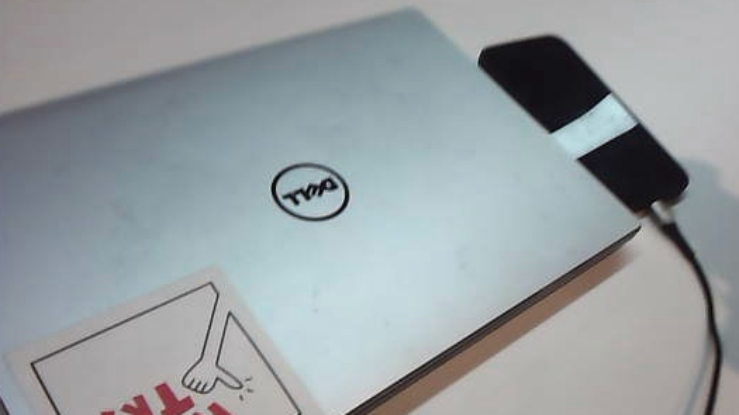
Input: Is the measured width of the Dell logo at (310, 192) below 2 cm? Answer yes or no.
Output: No
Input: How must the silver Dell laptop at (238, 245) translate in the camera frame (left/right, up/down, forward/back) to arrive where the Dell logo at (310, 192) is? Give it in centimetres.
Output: Right: 2.8 cm / up: 3.0 cm / forward: 3.0 cm
